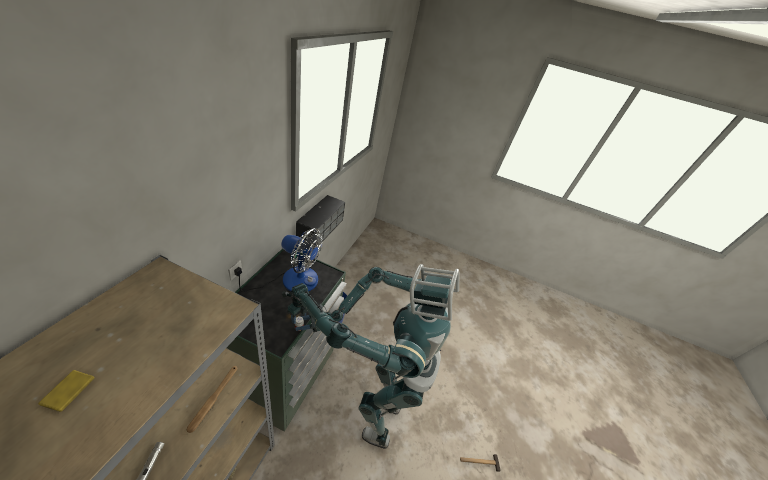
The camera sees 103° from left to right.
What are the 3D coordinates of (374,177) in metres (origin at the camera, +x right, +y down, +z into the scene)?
(-0.107, -0.701, 3.459)

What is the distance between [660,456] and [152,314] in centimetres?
361.9

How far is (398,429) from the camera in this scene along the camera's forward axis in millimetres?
2246

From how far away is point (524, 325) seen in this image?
127.37 inches

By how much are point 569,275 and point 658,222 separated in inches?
38.84

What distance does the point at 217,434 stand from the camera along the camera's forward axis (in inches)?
46.16

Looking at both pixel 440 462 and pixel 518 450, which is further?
pixel 518 450

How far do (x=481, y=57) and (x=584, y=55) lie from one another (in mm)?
808

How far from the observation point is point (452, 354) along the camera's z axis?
280.6cm

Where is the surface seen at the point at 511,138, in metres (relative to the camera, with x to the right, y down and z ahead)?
(1.240, -0.987, 2.999)

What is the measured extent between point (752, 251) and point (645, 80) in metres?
1.910

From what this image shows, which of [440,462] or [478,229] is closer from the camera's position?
[440,462]

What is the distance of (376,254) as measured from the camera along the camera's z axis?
11.918 feet

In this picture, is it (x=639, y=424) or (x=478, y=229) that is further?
(x=478, y=229)

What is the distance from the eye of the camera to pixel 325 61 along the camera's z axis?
1.691 m

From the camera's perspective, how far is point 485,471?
7.051ft

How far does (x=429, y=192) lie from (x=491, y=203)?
0.717 m

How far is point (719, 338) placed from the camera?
335.7cm

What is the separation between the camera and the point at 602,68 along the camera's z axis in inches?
98.43

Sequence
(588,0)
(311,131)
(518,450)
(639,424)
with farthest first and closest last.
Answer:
(639,424)
(518,450)
(588,0)
(311,131)

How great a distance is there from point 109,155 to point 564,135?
3226 mm

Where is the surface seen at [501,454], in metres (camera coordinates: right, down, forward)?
(0.858, 1.566, 2.251)

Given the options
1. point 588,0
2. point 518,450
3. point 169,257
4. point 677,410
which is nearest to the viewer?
point 169,257
